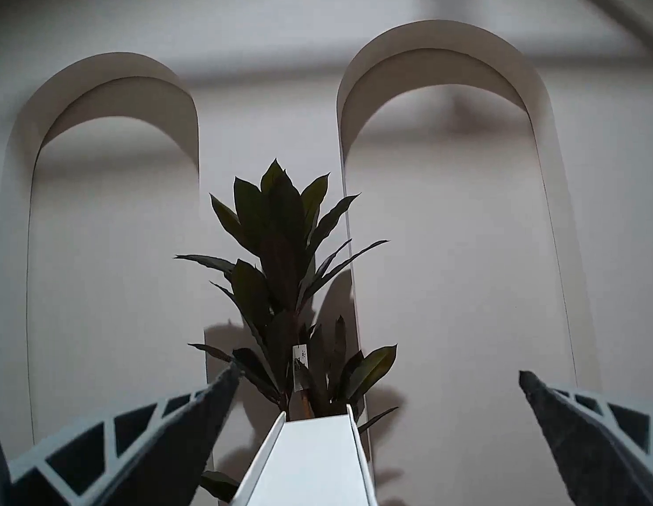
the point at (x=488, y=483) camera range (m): 1.42
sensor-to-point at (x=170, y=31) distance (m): 1.64
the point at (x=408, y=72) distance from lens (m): 1.74
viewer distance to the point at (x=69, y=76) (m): 1.69
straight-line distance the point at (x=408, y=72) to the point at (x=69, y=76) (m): 1.37
